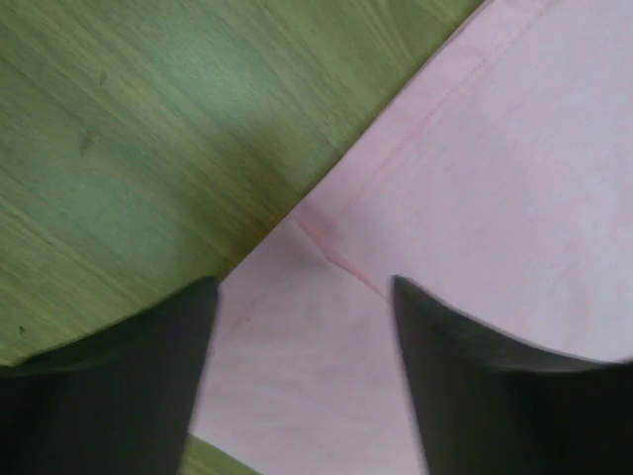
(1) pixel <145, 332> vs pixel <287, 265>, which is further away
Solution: pixel <287, 265>
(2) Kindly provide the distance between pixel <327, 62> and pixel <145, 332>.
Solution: 13.0 cm
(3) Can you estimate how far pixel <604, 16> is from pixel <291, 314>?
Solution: 20.7 cm
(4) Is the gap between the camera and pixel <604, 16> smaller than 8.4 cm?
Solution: no
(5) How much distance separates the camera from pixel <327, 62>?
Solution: 16.4 cm
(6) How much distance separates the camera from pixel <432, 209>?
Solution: 18.9 cm
